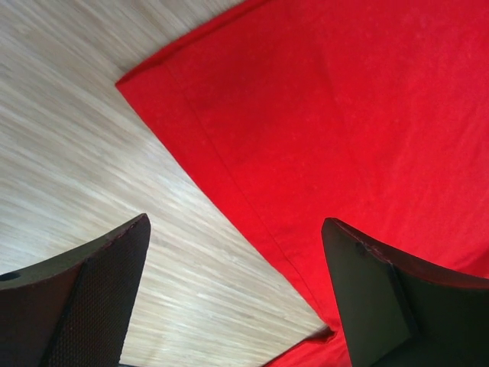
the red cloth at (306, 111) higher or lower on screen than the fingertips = higher
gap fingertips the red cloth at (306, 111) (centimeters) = 10.3
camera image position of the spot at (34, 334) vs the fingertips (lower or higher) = lower
